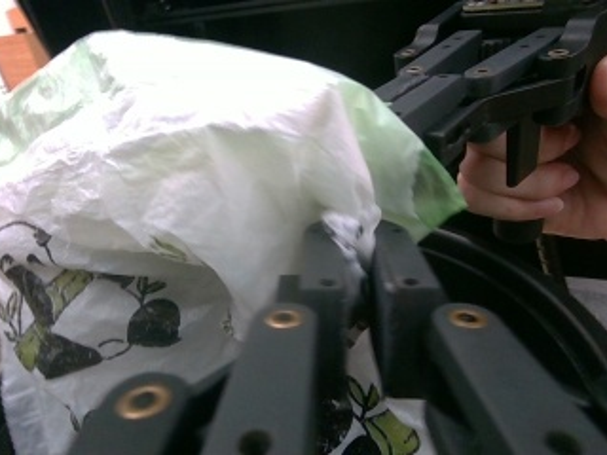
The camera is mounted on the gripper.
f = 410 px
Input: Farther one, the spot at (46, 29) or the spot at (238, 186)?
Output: the spot at (46, 29)
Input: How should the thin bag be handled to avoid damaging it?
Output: Grip a gathered fold of it and lift slowly so the thin material doesn't tear.
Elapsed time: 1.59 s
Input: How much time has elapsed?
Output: The elapsed time is 1.59 s.
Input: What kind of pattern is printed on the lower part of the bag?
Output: Dark and green plant-like shapes
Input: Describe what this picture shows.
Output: Dark gripper jaws pinch a crumpled white and green bag over a round black rim, while a hand holds another black gripper at the upper right.
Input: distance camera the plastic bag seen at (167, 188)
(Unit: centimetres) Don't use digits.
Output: nine centimetres
